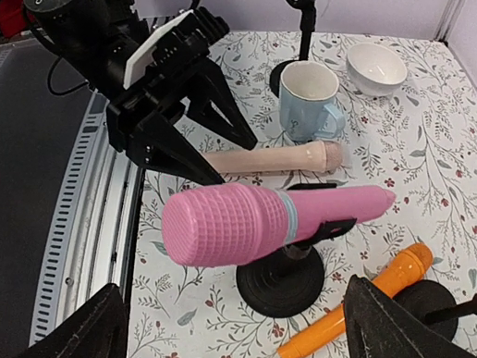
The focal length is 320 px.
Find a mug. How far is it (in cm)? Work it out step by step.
Location: (309, 85)
Endpoints: (305, 61), (314, 138)
Size in the image = √((314 - 305)² + (138 - 61)²) = 78 px
Physical size ≈ 11.6 cm
Distance = focal length · physical size / size in the image = 320 · 11.6 / 78 = 47.6 cm
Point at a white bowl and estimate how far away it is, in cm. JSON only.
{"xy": [376, 70], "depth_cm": 55.5}
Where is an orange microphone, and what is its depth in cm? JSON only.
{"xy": [411, 263], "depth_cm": 32.9}
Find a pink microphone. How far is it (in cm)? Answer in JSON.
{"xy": [226, 224], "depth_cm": 14.1}
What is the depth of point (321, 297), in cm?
35.3
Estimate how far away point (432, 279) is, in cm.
34.9
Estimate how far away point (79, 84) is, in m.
0.588
